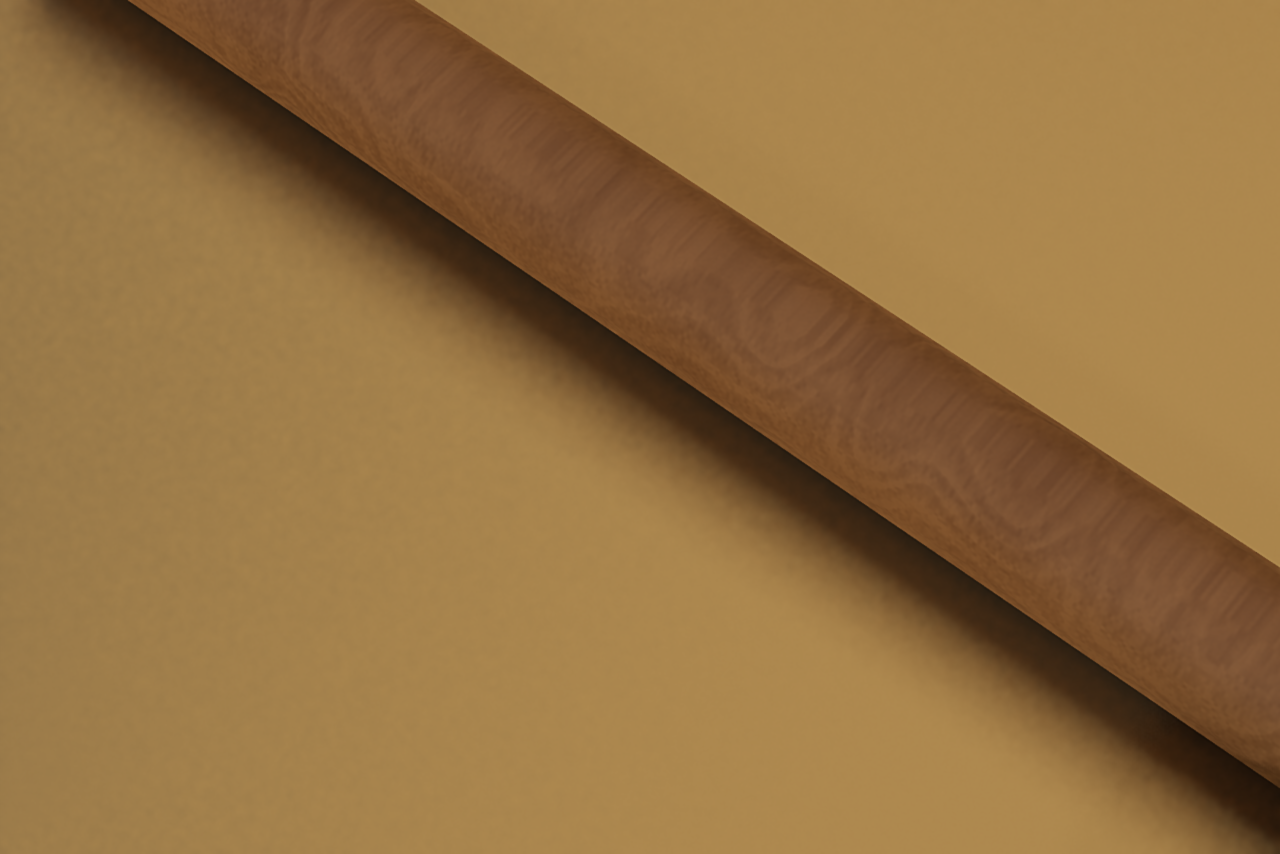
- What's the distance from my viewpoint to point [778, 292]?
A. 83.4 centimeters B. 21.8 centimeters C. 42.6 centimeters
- C
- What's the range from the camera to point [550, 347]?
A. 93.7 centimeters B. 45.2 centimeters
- B
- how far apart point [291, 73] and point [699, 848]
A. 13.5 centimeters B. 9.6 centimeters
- A
